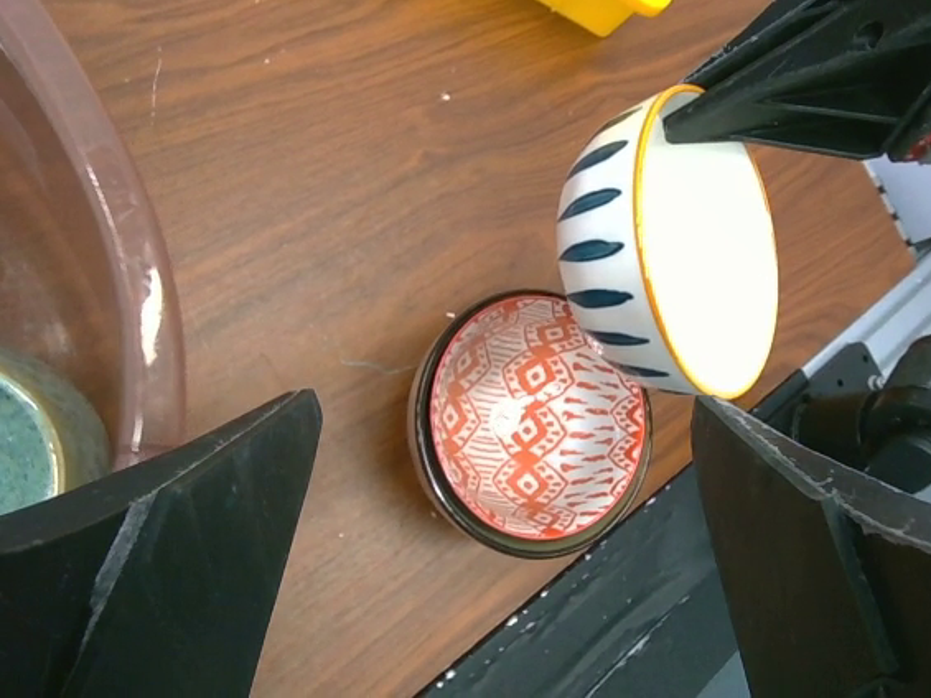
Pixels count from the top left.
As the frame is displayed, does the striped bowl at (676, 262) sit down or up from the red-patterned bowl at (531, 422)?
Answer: Up.
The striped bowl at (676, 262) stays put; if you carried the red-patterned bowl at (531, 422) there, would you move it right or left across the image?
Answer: Right.
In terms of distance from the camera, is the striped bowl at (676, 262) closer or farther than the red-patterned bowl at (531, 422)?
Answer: Closer.
